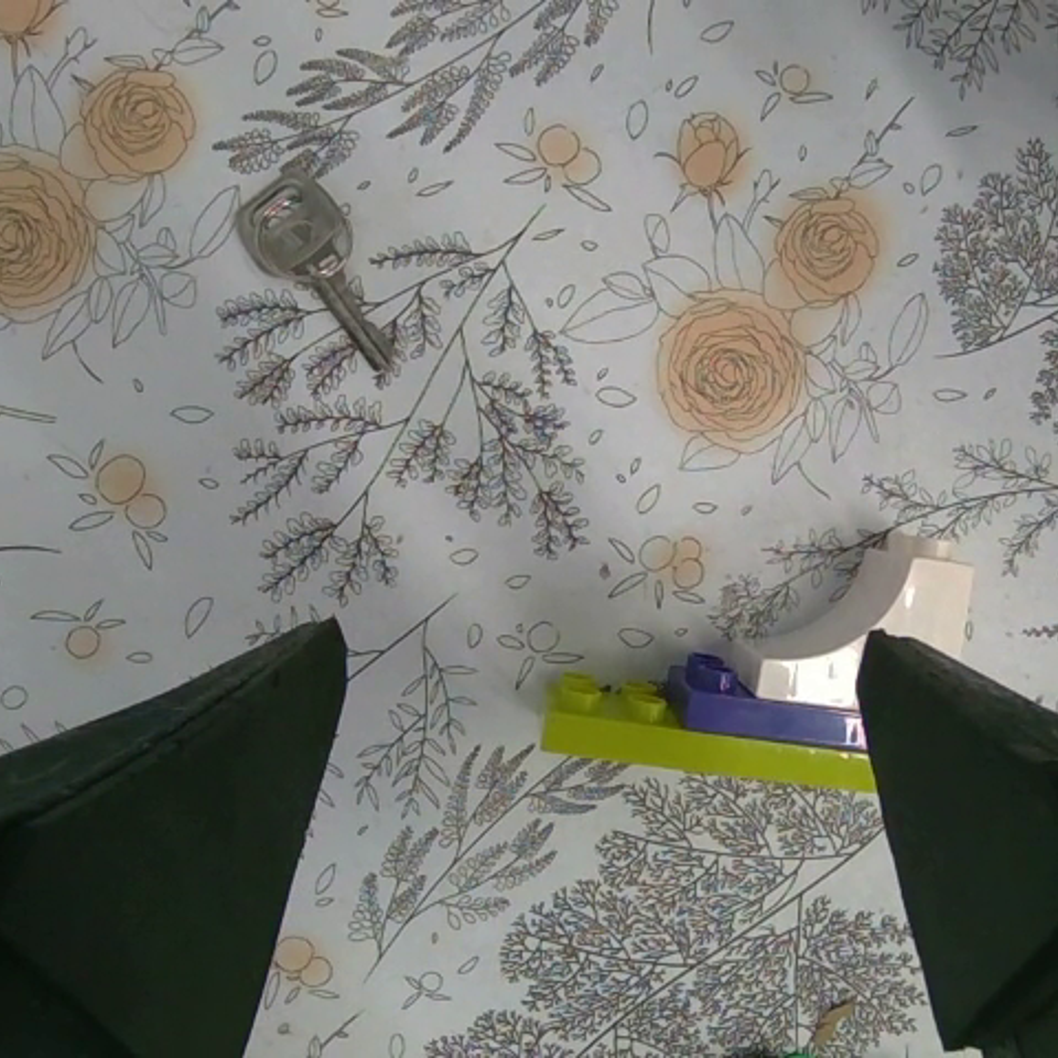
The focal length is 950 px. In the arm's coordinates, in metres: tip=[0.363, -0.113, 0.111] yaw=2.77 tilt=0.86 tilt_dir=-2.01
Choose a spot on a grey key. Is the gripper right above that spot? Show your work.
Grey key: at (296, 225)
Where the gripper would land: (569, 604)
Error right in the picture ≈ -0.068 m
Error up in the picture ≈ 0.095 m
Picture right, in the arm's axes = (cos(yaw), sin(yaw)) = (cos(2.77), sin(2.77)) = (-0.932, 0.363)
Picture up, in the arm's axes = (-sin(yaw), cos(yaw)) = (-0.363, -0.932)
Move = error right × picture right + error up × picture up = -0.068 × (-0.932, 0.363) + 0.095 × (-0.363, -0.932) = (0.029, -0.113) m
New position = tip + move = (0.363, -0.113) + (0.029, -0.113) = (0.392, -0.226) m
Length of the move = √(0.029² + (-0.113)²) = 0.117 m
Lined up (within 0.02 m)? 0.117 ≥ 0.02, so no
